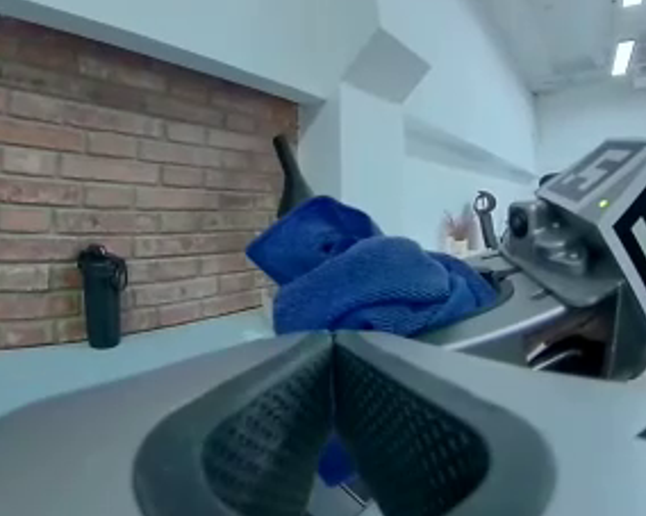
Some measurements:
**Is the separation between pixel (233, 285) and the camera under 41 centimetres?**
No.

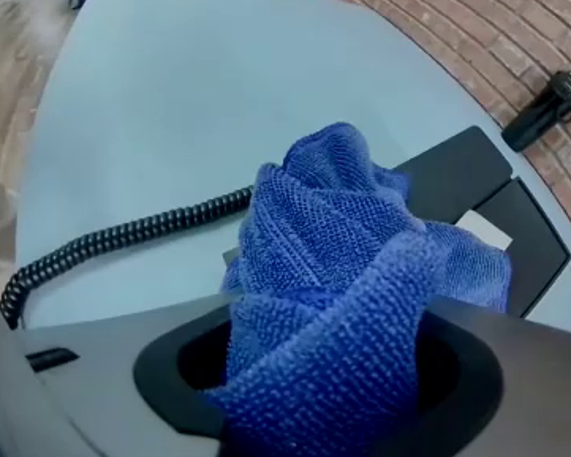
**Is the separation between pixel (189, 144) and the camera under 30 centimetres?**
Yes.

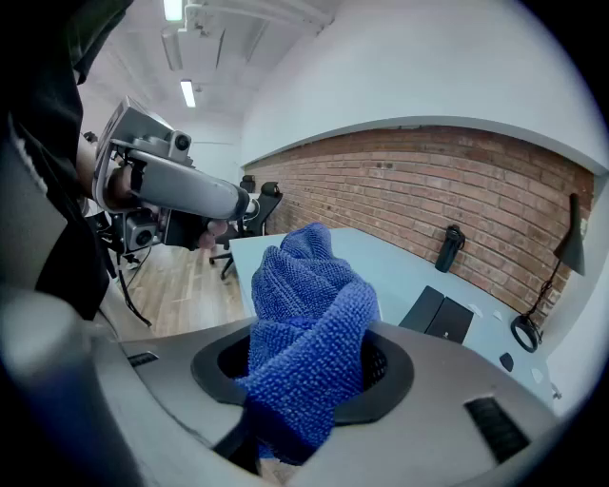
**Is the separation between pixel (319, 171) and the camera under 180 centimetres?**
Yes.

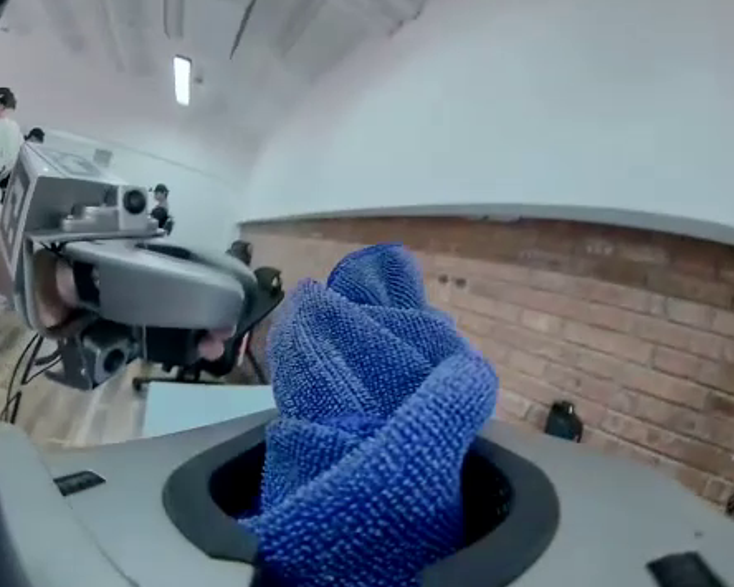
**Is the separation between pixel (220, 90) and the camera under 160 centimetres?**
No.

